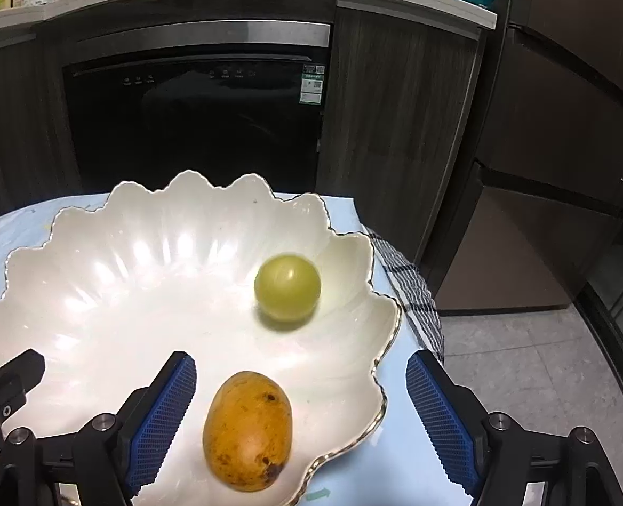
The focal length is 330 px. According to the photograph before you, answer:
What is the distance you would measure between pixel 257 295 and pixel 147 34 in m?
0.610

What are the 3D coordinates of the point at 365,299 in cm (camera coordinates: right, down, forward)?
(3.4, 2.9, 20.4)

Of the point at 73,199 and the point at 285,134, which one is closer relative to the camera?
the point at 73,199

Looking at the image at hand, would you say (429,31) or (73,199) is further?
(429,31)

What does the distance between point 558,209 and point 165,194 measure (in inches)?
34.83

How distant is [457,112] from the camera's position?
0.651m

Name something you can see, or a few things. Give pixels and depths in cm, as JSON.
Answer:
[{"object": "green apple", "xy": [287, 289], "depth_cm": 21.6}, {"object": "yellow mango", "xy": [248, 431], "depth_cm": 13.3}, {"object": "checked cloth", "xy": [408, 283], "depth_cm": 30.3}]

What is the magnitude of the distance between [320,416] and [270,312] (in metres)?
0.085

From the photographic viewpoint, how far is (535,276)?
0.847 metres

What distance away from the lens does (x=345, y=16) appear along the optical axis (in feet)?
1.688

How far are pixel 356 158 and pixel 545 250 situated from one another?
24.15 inches

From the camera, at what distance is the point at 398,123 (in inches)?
26.31

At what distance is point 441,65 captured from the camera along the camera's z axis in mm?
581

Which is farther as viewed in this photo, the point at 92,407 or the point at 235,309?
the point at 235,309

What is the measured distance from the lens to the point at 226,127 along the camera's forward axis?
64.7cm

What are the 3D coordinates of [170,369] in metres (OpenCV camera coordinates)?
(-0.044, 0.036, 0.091)

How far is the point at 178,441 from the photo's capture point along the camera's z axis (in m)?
0.162

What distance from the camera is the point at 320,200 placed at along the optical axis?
10.12 inches
